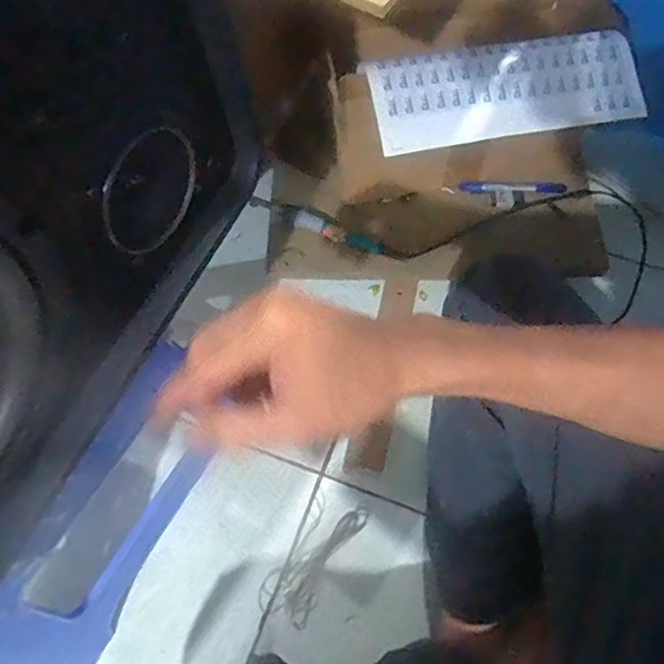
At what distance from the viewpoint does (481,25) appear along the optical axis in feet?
2.240

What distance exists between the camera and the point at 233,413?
28.3 centimetres

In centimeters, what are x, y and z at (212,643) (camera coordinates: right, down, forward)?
(-11.4, 30.1, 60.1)

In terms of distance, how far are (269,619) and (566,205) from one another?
0.565 metres

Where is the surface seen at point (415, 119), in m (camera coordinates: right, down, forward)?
(0.076, -0.194, 0.496)

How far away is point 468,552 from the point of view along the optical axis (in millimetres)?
517

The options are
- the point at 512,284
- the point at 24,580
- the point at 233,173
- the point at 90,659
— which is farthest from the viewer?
the point at 512,284

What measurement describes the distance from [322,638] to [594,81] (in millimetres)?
603

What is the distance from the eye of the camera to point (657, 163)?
67.6 centimetres

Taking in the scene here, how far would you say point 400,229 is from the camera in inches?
26.64

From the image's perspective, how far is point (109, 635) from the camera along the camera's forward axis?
0.593m

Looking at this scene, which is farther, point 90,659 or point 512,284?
point 512,284

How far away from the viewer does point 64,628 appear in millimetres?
508

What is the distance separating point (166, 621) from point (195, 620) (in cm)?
2.7

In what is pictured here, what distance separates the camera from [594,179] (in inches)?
30.90

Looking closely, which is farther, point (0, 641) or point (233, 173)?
point (0, 641)

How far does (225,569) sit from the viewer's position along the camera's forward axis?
0.621 metres

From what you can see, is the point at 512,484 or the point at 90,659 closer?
the point at 512,484

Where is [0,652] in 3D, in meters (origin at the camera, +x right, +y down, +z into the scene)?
(-0.237, 0.229, 0.459)

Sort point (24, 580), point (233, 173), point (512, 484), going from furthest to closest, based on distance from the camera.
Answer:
1. point (512, 484)
2. point (24, 580)
3. point (233, 173)

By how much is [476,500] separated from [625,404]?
22.5cm

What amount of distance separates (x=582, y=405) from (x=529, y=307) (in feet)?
1.193

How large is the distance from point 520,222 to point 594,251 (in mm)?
99
